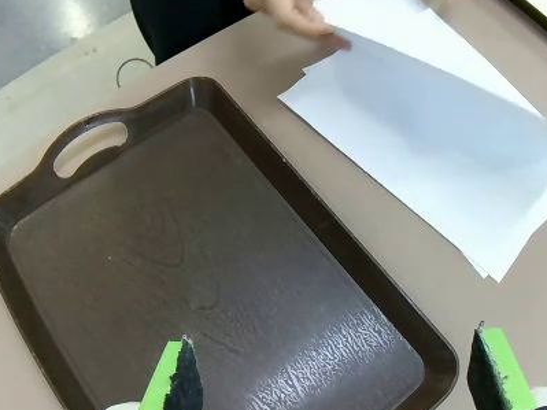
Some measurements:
Prompt: what depth is the top sheet at [431, 87] at
1) 0.066 m 2) 0.533 m 3) 0.132 m 4) 0.265 m
Response: 2)

Prompt: Range to the spot at pixel [362, 73]?
1) 5.056 m 2) 0.537 m 3) 1.134 m 4) 2.395 m
Response: 2)

Prompt: Depth of the spot at pixel [124, 6] from the viewer?
1) 1.177 m 2) 1.818 m 3) 0.762 m
Response: 2)

Prompt: How do the spot at pixel [29, 73] and the spot at pixel [215, 165] compare, which is closer to the camera?
1) the spot at pixel [215, 165] 2) the spot at pixel [29, 73]
Response: 1)

Prompt: I want to know how far the spot at pixel [368, 80] is from the camera.
1) 0.144 m 2) 0.075 m 3) 0.533 m 4) 0.277 m
Response: 3)

Prompt: How far does the camera sit from the spot at pixel [287, 362]?
1) 0.402 m 2) 0.189 m 3) 0.275 m 4) 0.129 m
Response: 1)

Prompt: Where along the depth axis is the spot at pixel [63, 359], counting from the camera?
1) 0.396 m 2) 0.125 m 3) 0.222 m
Response: 1)

